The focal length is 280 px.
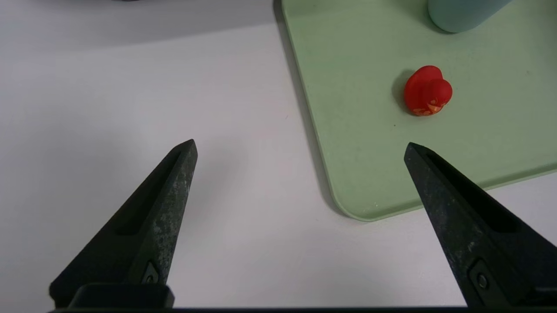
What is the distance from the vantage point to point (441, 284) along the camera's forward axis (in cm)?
26.8

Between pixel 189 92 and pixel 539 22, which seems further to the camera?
pixel 539 22

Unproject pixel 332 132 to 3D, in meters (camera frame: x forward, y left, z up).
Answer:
(0.283, -0.055, 0.026)

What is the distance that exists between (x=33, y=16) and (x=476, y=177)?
0.478m

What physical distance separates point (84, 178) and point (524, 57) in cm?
49.1

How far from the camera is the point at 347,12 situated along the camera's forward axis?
0.313m

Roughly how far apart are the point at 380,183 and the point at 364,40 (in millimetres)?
158

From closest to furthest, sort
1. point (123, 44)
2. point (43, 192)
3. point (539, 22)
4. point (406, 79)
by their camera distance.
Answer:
point (43, 192)
point (123, 44)
point (406, 79)
point (539, 22)

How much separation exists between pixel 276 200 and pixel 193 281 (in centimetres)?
10.2

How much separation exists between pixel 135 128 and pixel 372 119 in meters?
0.236

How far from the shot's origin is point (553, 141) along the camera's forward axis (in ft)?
1.016

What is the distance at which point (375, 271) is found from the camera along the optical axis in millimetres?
263

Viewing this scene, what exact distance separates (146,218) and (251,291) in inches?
7.80

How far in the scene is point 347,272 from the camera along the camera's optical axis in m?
0.261

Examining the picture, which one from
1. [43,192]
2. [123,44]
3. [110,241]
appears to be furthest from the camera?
[123,44]

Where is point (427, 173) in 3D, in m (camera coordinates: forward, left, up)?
(0.105, -0.056, -0.006)

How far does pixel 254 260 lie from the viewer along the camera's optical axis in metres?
0.254

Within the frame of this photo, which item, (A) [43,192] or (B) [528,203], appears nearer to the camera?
(A) [43,192]

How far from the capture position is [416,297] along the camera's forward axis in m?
0.263

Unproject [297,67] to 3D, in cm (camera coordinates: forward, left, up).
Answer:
(29.1, -2.0, 9.5)

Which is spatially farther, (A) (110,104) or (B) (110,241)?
(A) (110,104)

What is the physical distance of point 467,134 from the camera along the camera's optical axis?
30.0 cm

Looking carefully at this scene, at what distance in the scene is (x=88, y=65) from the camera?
272 millimetres
